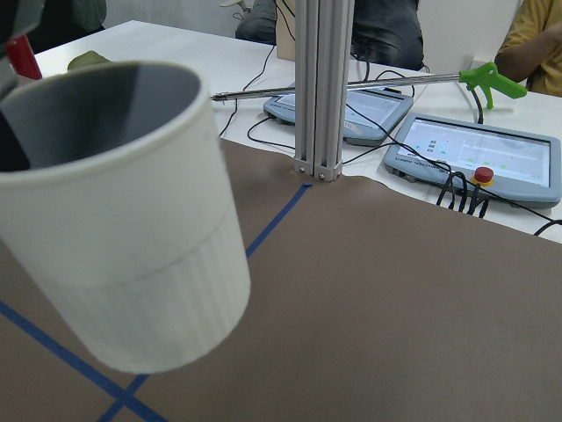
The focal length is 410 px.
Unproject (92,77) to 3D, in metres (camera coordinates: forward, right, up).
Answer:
(0.170, -0.079, 0.055)

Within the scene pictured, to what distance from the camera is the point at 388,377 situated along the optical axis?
1.217 feet

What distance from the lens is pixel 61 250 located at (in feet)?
0.40

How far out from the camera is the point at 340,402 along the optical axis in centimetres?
35.5

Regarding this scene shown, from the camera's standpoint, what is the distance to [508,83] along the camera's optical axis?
35.81 inches

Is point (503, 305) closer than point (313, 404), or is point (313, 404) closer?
point (313, 404)

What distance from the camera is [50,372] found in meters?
0.38

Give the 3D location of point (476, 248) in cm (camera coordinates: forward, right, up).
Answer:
(49.1, 23.5, -4.7)

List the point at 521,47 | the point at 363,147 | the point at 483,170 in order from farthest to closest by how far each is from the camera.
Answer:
the point at 521,47 → the point at 363,147 → the point at 483,170

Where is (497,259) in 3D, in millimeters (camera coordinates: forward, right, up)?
(477, 253, -59)

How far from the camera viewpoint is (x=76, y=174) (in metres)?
0.11

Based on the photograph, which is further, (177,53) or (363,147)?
(177,53)

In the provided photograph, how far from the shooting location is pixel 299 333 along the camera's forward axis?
0.41 metres

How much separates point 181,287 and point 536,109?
1.07 metres

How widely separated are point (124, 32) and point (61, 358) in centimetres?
139.8

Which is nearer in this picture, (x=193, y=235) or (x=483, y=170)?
(x=193, y=235)

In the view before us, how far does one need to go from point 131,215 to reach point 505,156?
81.2 centimetres

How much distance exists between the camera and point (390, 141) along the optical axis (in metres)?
0.85

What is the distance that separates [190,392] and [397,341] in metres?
0.20

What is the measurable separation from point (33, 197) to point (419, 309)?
1.294 feet

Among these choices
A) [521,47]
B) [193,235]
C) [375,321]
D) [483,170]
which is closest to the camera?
[193,235]

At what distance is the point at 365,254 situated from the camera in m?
0.49

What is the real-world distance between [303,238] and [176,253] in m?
0.38
